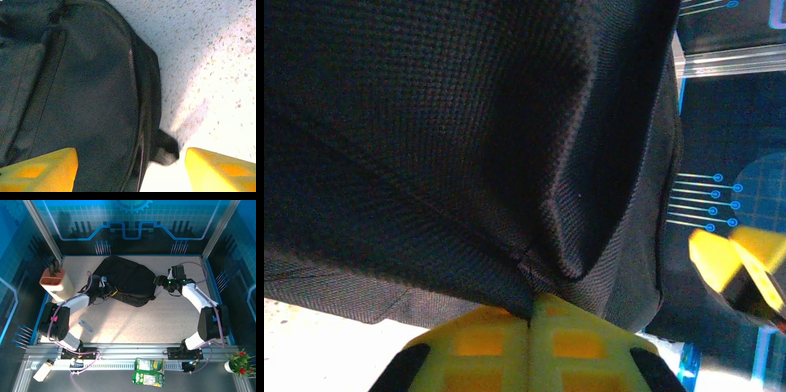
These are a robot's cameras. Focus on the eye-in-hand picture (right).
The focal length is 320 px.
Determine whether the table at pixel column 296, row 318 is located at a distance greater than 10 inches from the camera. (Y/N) N
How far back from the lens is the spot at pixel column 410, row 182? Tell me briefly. Estimated at 2.5 inches.
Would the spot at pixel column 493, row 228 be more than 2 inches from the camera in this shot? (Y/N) Y
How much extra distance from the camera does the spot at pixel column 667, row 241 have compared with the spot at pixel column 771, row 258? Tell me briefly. By about 19.5 inches.
